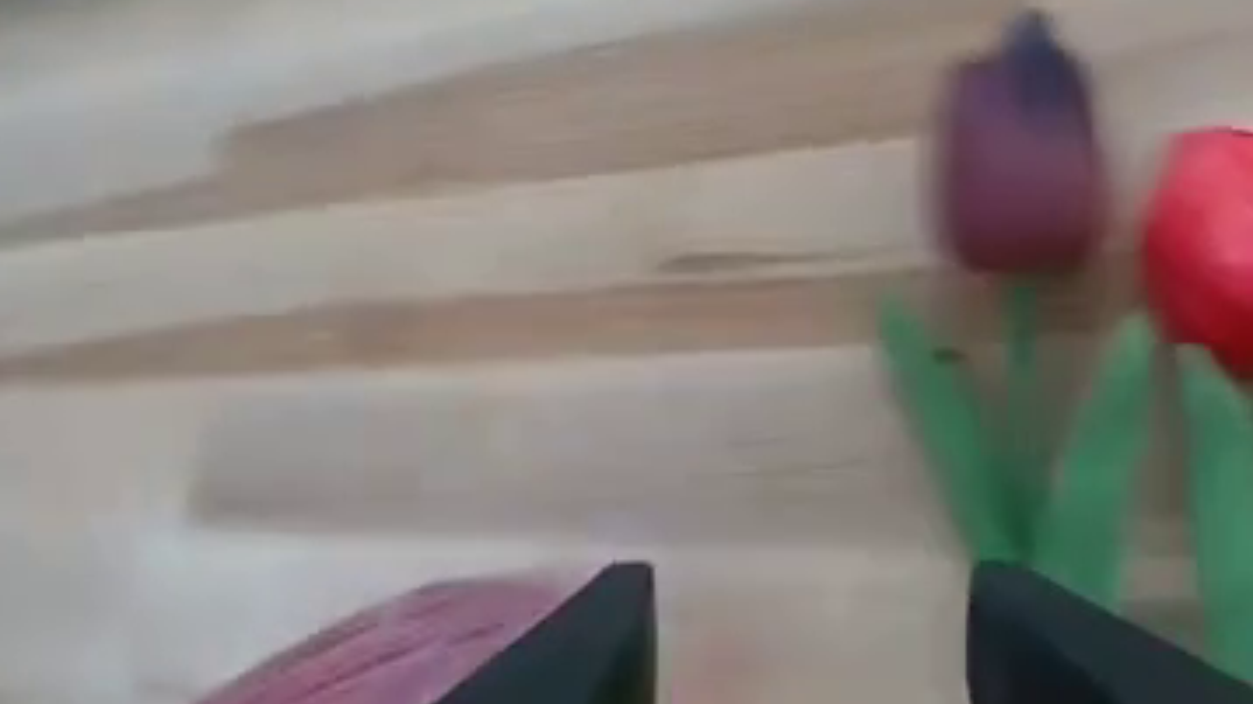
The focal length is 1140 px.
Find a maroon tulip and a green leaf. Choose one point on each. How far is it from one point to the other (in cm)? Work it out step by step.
Maroon tulip: at (1023, 166), depth ~ 21.1 cm
Green leaf: at (1076, 555), depth ~ 22.1 cm
Difference across the image ~ 7.5 cm
Depth difference = 22.1 - 21.1 = 1.0 cm
Total distance = sqrt(difference across the image**2 + depth difference**2) = sqrt(7.5**2 + 1.0**2) = 7.6 cm
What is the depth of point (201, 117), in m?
0.327
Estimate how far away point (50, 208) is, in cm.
34.8
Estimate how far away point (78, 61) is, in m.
0.348
